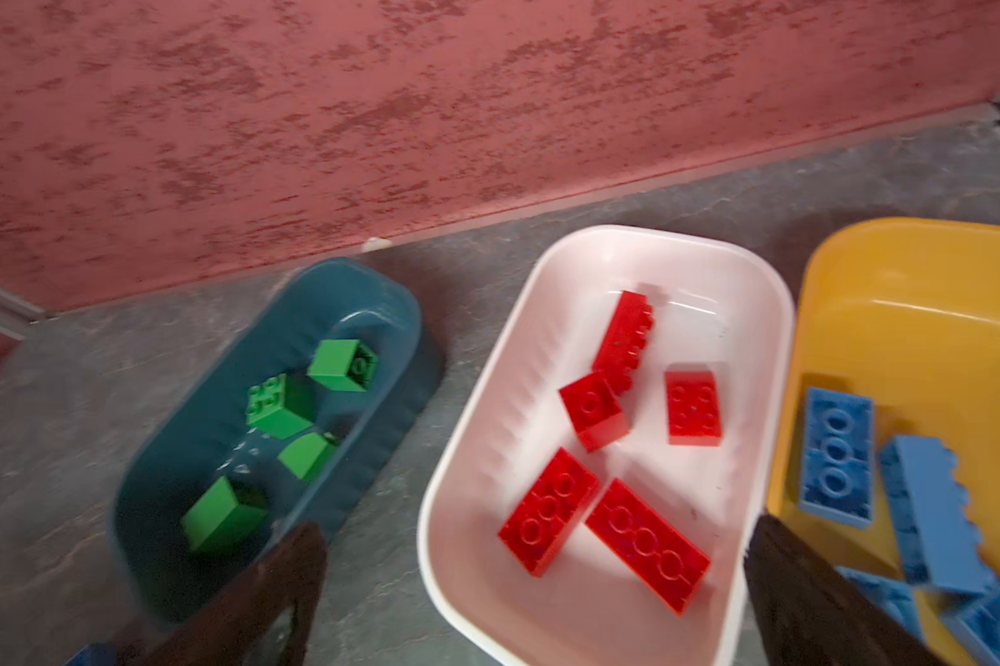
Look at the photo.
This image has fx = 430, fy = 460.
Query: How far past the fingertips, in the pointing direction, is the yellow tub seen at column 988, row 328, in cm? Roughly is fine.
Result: 16 centimeters
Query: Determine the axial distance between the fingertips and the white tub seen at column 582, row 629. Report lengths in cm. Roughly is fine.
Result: 8 centimeters
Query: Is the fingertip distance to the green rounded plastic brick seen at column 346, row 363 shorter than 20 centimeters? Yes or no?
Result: No
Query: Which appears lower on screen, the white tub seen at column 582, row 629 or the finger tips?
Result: The white tub seen at column 582, row 629
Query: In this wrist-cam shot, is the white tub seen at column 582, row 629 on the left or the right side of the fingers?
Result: Right
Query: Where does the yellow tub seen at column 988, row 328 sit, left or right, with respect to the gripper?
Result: Right
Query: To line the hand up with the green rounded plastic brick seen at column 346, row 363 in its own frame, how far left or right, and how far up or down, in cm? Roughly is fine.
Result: 15 centimeters left; 12 centimeters down
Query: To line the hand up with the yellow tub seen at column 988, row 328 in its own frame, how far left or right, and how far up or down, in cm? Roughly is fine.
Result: 28 centimeters right; 5 centimeters down
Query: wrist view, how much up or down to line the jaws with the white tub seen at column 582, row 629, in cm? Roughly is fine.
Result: 18 centimeters down
